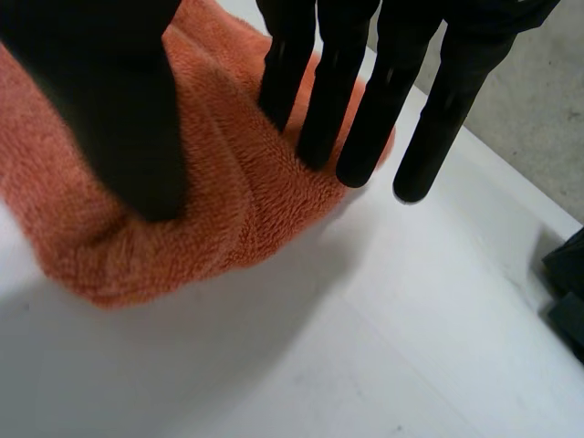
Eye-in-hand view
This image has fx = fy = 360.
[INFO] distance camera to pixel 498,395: 18.3 cm.
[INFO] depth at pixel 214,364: 12.1 cm.
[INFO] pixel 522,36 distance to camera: 52.5 cm.
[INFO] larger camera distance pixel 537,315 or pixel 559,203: Pixel 559,203.
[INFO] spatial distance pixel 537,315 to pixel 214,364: 25.2 cm.
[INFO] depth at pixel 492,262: 28.4 cm.
